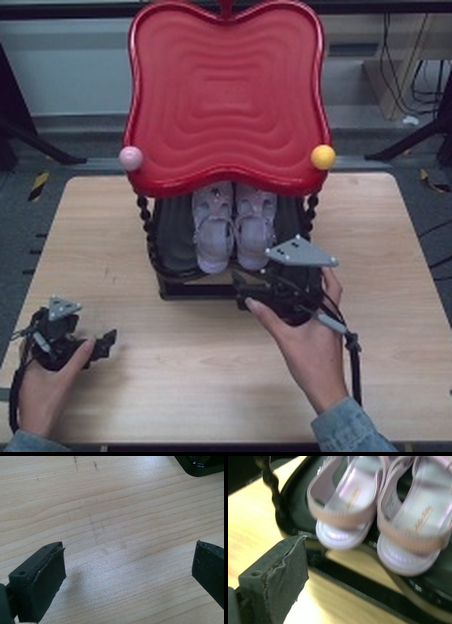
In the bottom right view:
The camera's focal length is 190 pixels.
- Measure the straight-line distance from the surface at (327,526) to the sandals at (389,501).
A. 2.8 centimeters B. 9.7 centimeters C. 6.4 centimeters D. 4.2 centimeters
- C. 6.4 centimeters
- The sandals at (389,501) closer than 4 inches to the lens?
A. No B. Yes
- A. No
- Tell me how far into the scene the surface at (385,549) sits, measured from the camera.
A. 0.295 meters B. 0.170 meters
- B. 0.170 meters
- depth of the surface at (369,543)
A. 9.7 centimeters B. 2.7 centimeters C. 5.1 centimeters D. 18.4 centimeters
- D. 18.4 centimeters
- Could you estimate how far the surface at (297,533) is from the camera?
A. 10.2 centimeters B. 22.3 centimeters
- B. 22.3 centimeters
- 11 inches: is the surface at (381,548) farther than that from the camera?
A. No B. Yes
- A. No
